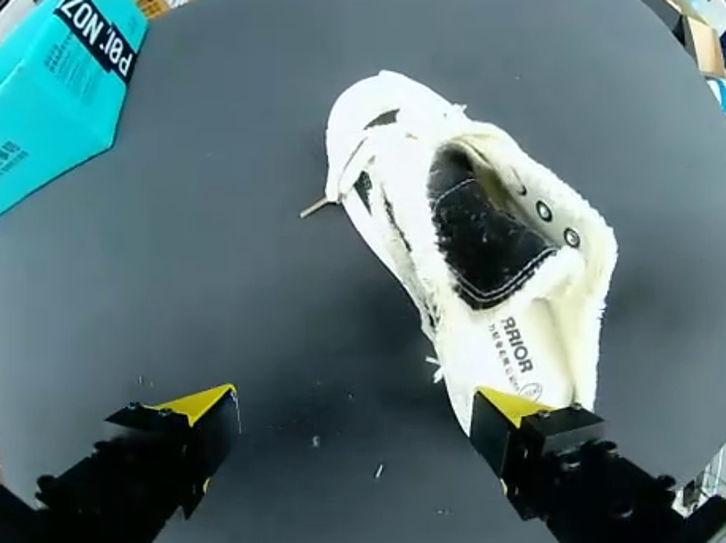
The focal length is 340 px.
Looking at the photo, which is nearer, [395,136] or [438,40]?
[395,136]

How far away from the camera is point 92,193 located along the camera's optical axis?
9.37 inches

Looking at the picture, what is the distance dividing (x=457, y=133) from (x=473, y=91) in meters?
0.140

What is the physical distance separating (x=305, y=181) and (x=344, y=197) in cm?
4.1

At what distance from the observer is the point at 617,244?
0.676 feet

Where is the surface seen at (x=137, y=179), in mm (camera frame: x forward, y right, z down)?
(236, -196, -81)

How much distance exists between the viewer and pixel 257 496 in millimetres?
184

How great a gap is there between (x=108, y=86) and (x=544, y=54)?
1.441 ft

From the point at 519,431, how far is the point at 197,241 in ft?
0.746

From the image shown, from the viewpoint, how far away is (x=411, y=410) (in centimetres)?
19.3

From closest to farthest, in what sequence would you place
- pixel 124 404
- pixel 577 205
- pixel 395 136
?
pixel 577 205
pixel 395 136
pixel 124 404

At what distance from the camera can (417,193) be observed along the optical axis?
0.423 ft

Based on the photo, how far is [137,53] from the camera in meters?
0.272

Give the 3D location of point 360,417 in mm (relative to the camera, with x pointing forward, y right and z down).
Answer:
(193, -1, 90)

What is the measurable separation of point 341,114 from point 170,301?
17.4 cm

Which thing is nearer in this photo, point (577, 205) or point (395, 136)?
point (577, 205)

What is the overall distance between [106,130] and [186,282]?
0.193 metres

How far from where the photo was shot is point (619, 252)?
0.205m

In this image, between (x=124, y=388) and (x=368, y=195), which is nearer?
(x=368, y=195)

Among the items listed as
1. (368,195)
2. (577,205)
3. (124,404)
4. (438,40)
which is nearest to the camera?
(577,205)

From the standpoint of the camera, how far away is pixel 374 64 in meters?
0.245

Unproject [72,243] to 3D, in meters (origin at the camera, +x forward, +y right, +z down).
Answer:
(0.230, -0.277, -0.028)

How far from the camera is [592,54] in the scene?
247 millimetres
